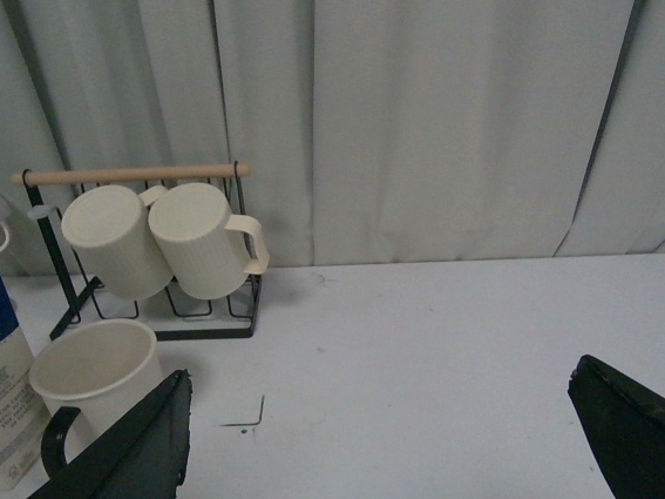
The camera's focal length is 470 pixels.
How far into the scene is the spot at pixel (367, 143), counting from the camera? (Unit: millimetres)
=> Roughly 536 mm from the viewpoint.
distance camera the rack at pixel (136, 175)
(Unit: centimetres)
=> 48.3 cm.
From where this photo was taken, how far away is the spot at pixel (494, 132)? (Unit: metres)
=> Close to 0.539 m.
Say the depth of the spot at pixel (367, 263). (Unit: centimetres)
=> It's about 64.9 cm away.
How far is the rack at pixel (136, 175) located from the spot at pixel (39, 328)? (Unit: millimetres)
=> Close to 229 mm.
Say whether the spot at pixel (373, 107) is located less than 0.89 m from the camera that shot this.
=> yes
